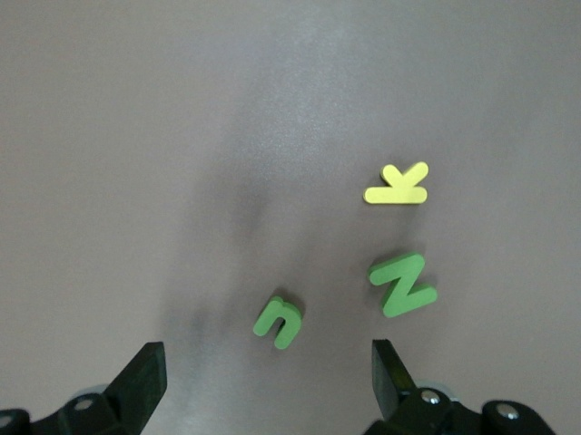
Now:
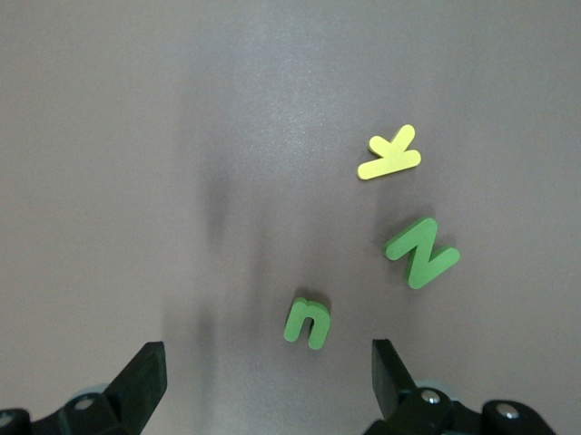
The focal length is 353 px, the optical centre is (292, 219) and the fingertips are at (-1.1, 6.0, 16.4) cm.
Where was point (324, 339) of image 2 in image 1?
[290, 341]
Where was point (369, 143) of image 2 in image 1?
[383, 170]
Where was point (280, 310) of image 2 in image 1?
[255, 304]
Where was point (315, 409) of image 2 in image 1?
[265, 404]
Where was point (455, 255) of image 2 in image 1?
[432, 295]
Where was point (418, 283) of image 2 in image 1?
[392, 312]
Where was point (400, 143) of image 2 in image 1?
[411, 178]
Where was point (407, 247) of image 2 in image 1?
[390, 277]
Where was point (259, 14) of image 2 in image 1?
[311, 16]
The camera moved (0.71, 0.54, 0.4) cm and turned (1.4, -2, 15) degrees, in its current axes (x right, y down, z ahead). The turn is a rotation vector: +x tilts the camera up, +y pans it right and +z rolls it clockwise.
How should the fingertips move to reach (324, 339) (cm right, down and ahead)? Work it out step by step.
Same point in image 1: (290, 341)
Lens distortion: small, but the shift is too small to rely on once the turn is undone
Estimated depth ≈ 19.6 cm
Right of the camera = (x − centre x) × depth / focal length = (324 − 292) × 19.6 / 353 = 1.8 cm
Down from the camera = (y − centre y) × depth / focal length = (339 − 219) × 19.6 / 353 = 6.7 cm
Offset = (right, down, depth) − fingertips = (1.8, 6.7, 19.6) − (-1.1, 6.0, 16.4) = (2.9, 0.7, 3.2) cm
Between the fingers? no
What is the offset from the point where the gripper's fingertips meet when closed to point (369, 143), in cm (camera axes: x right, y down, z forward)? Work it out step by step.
Same point in image 1: (383, 170)
Lens distortion: small
Corrected for the turn = (383, 170) rotated by (-1.4, 2, -15) degrees = (381, 155)
Disparity in x = 381 − 369 = 12 px
Pixels from centre = 381 − 292 = 89 px
Depth = (focal length × move right − pixels from centre × move ahead) / disparity = (353 × 0.71 − 89 × 0.4) / 12 = (250.63 − 35.6) / 12 = 215.03 / 12 = 17.9 cm
Right of the camera = (x − centre x) × depth / focal length = (369 − 292) × 17.9 / 353 = 3.9 cm
Down from the camera = (y − centre y) × depth / focal length = (143 − 219) × 17.9 / 353 = -3.9 cm
Offset = (right, down, depth) − fingertips = (3.9, -3.9, 17.9) − (-1.1, 6.0, 16.4) = (5.0, -9.9, 1.5) cm
Between the fingers? no
